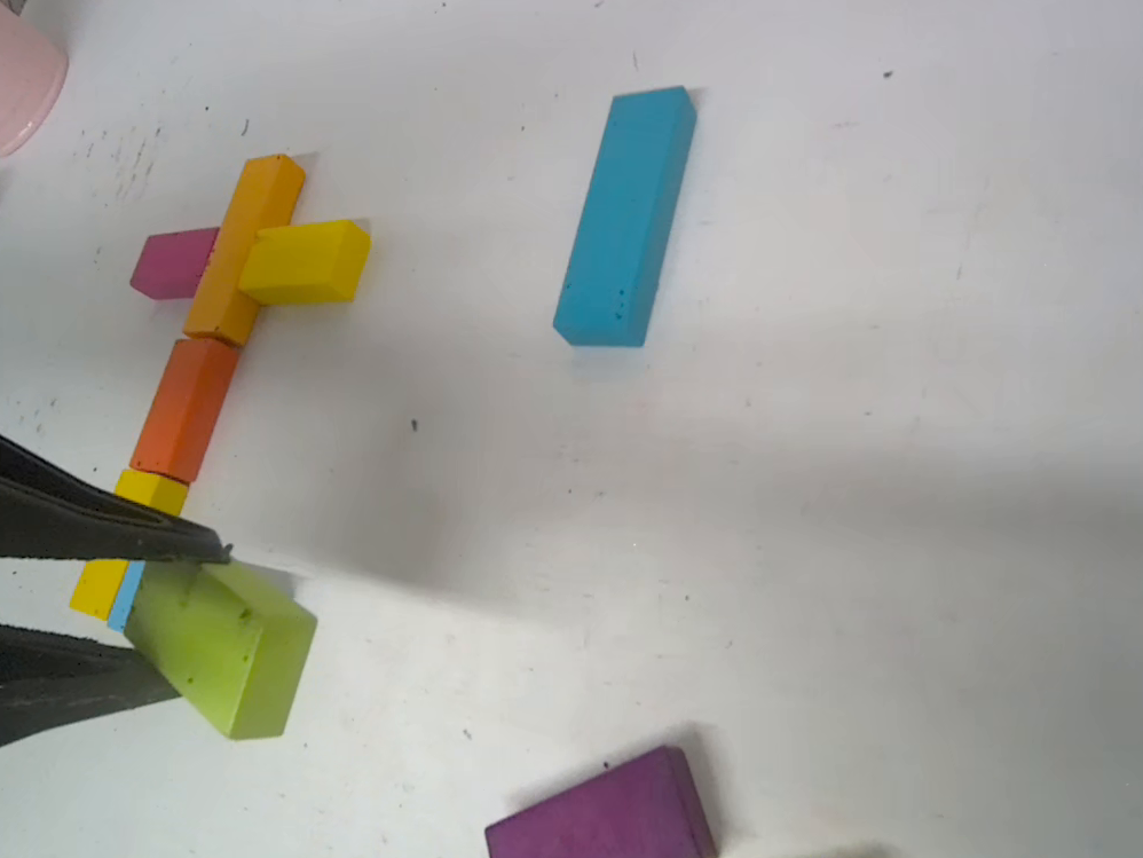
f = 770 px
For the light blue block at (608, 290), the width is 3.1 cm.
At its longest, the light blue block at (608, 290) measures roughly 9.1 cm.
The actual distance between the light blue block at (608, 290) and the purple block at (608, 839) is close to 15.5 cm.
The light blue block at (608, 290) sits 25.5 cm from the camera.
